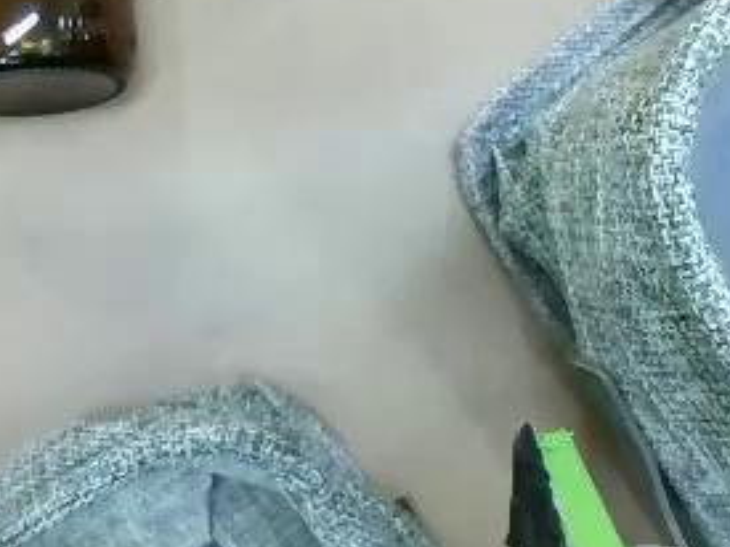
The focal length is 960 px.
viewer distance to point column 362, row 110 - 10.0 in
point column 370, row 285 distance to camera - 9.9 in
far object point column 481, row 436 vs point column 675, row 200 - point column 481, row 436
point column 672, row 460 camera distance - 7.2 in
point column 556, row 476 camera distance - 5.1 in
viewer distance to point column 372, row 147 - 10.0 in
